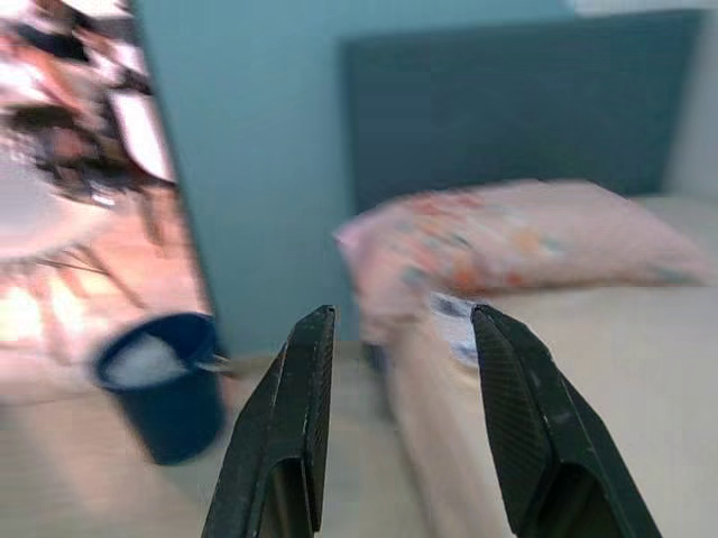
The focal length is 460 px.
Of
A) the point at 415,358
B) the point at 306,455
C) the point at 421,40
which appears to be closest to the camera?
the point at 306,455

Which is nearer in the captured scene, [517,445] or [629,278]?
[517,445]

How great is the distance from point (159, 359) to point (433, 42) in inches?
39.23

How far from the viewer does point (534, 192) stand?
0.927 meters

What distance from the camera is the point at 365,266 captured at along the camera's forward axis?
3.018 feet

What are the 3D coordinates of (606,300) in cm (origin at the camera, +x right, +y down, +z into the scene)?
(44.9, 6.4, 82.6)

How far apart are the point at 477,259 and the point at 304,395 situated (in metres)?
0.777

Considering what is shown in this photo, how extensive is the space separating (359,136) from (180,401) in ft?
2.362

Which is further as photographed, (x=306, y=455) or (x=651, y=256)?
(x=651, y=256)

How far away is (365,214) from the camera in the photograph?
1141 millimetres

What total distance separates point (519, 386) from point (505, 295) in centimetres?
82.0

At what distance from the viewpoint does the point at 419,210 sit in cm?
93.1

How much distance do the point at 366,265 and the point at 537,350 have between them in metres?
0.828

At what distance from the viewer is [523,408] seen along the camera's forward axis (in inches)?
3.09

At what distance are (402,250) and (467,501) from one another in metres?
0.437

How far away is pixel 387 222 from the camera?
93.5cm

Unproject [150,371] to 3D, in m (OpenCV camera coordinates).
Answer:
(-0.513, 0.260, 1.111)

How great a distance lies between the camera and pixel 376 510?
3.062 ft

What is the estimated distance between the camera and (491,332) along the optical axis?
9.9 cm

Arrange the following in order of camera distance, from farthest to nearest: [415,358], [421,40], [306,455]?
[421,40]
[415,358]
[306,455]

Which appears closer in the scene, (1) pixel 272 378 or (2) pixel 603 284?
(1) pixel 272 378

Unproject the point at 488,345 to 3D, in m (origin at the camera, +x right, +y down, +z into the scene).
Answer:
(0.029, 0.018, 0.102)

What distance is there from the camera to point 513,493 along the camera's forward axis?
0.082 meters
